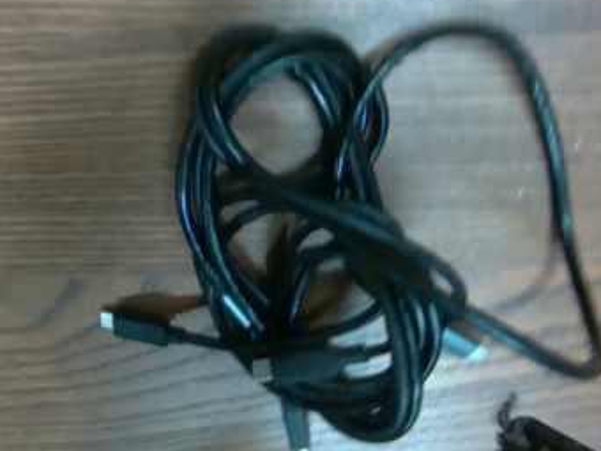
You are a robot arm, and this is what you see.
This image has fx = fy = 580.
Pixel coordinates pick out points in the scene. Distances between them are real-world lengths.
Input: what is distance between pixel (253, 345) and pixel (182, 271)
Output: 4.0 cm
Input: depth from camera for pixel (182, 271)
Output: 22.0 cm
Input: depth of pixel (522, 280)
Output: 22.8 cm
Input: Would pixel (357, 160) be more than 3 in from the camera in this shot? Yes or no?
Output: Yes
